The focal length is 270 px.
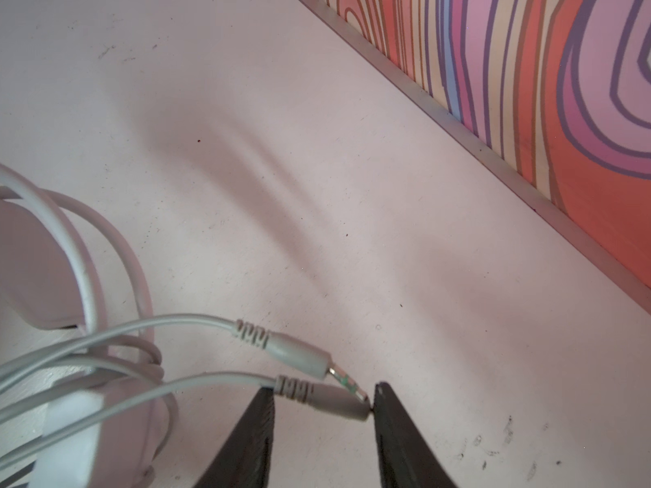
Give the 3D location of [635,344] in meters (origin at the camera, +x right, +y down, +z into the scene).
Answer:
(0.253, 0.076, 0.224)

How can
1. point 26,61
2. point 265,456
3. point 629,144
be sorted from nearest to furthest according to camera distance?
point 265,456
point 629,144
point 26,61

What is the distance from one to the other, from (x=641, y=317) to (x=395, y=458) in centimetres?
29.5

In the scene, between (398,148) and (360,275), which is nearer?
(360,275)

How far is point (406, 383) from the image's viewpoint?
0.211 metres

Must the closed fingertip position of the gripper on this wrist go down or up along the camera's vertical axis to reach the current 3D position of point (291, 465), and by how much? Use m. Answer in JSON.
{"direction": "down", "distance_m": 0.097}

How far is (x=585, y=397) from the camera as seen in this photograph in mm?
212

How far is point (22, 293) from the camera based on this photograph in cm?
9.9

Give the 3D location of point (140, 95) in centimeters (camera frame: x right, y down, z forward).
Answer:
(-19.0, -14.3, 27.8)

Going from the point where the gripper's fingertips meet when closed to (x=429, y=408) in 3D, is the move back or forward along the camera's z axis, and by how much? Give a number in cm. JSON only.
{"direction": "forward", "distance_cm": 11.2}

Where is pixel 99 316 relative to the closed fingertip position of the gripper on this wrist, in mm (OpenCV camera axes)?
(-83, -25, 7)

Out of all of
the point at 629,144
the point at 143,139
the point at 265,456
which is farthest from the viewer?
the point at 143,139

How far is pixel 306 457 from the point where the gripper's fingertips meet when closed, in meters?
0.138

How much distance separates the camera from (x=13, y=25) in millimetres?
301

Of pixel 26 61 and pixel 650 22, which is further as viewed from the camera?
pixel 26 61

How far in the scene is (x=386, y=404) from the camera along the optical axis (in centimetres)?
8.0

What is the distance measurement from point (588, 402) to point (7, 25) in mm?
658

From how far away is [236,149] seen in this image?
10.40 inches

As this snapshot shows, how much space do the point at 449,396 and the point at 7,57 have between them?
20.89 inches

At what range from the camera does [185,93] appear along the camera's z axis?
0.280 metres

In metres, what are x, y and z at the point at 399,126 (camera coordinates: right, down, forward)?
(0.074, -0.112, 0.277)

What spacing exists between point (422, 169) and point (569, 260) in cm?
14.9

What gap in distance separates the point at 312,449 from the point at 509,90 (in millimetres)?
327

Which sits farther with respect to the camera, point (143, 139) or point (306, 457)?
point (143, 139)

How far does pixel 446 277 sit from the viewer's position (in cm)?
23.5

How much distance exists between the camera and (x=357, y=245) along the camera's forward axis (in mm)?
241

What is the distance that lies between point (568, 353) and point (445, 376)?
0.103m
